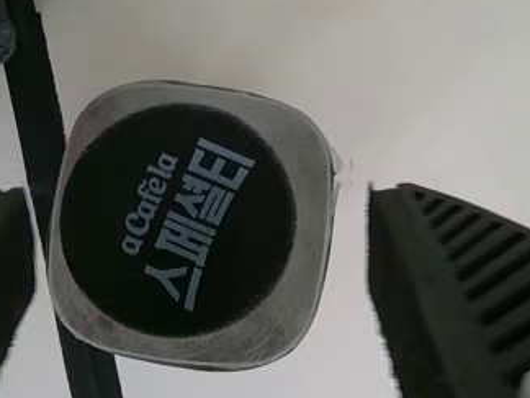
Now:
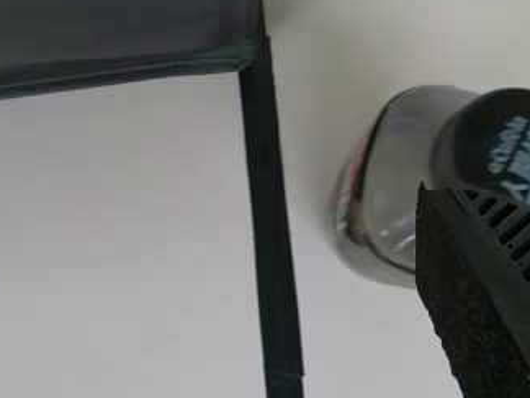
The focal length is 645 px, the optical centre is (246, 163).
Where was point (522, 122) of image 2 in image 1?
[170, 162]
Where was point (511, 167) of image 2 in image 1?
[162, 239]
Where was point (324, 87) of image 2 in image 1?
[113, 68]
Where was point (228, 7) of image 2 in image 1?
out of view
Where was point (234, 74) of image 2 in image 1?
out of view
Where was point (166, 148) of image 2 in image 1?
out of view
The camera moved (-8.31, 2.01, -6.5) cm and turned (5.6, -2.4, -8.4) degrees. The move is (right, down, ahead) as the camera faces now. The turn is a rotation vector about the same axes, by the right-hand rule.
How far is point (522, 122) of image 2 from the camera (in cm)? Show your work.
Same point in image 1: (170, 162)
Lens distortion: small
With the camera's turn undone = (170, 162) rotated by (-5.6, 2.4, 8.4) degrees = (193, 216)
Parallax in x = 193 - 522 = -329 px
Pixels from centre = 193 - 246 = -53 px
Depth = (focal length * move right - pixels from centre * move ahead) / parallax = (645 * (-8.31) - (-53) * (-6.5)) / (-329) = (-5359.95 - 344.5) / (-329) = -5704.45 / (-329) = 17.3 cm
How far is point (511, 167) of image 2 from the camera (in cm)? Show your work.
Same point in image 1: (162, 239)
Lens distortion: small
With the camera's turn undone = (162, 239) rotated by (-5.6, 2.4, 8.4) degrees = (173, 292)
Parallax in x = 173 - 511 = -338 px
Pixels from centre = 173 - 246 = -73 px
Depth = (focal length * move right - pixels from centre * move ahead) / parallax = (645 * (-8.31) - (-73) * (-6.5)) / (-338) = (-5359.95 - 474.5) / (-338) = -5834.45 / (-338) = 17.3 cm
